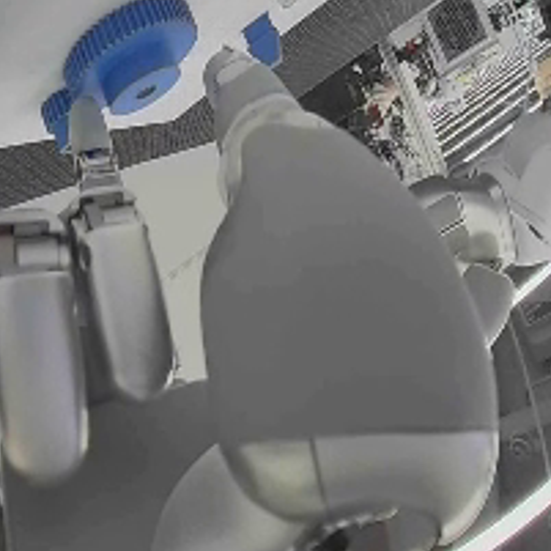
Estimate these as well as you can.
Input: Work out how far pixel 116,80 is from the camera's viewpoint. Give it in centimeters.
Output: 12.6 centimeters
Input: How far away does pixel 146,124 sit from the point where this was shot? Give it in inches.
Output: 11.1 inches
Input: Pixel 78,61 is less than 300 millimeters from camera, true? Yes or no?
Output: yes
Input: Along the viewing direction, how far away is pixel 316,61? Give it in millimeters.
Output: 430 millimeters
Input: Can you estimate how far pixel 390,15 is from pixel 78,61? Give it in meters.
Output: 0.425 meters
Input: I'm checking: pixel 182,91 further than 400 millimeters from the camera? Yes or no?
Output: no
